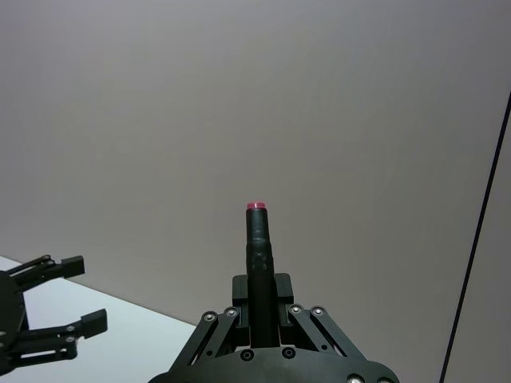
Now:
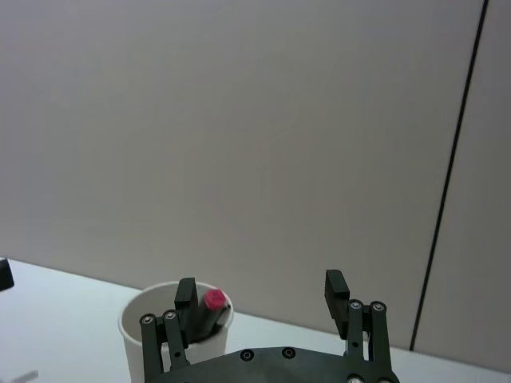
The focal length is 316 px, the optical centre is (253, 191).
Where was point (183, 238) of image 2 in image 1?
[226, 280]
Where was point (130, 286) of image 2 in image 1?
[174, 317]
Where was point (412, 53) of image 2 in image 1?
[444, 141]
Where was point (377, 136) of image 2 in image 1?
[410, 209]
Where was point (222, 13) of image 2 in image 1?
[276, 94]
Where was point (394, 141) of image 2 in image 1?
[425, 215]
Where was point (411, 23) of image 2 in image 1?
[444, 116]
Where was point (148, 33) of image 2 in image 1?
[211, 105]
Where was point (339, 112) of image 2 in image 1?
[376, 185]
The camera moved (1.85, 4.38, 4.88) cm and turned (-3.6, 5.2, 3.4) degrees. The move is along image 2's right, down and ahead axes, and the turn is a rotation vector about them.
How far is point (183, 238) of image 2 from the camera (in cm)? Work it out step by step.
In image 1: (226, 280)
Lens distortion: small
Corrected for the turn = (226, 280) rotated by (3.6, -5.2, -3.4) degrees = (202, 262)
Shift in y = 262 - 238 = 24 px
Pixels from centre = 262 - 191 = 71 px
Depth = (focal length * move down - pixels from centre * move ahead) / shift = (316 * 4.38 - 71 * 4.88) / 24 = (1384.08 - 346.48) / 24 = 1037.6 / 24 = 43.2 cm
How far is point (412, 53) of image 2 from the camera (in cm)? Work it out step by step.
In image 1: (444, 141)
Lens distortion: small
Corrected for the turn = (444, 141) rotated by (3.6, -5.2, -3.4) degrees = (405, 113)
Shift in y = 113 - 53 = 60 px
Pixels from centre = 113 - 191 = -78 px
Depth = (focal length * move down - pixels from centre * move ahead) / shift = (316 * 4.38 - (-78) * 4.88) / 60 = (1384.08 - (-380.64)) / 60 = 1764.72 / 60 = 29.4 cm
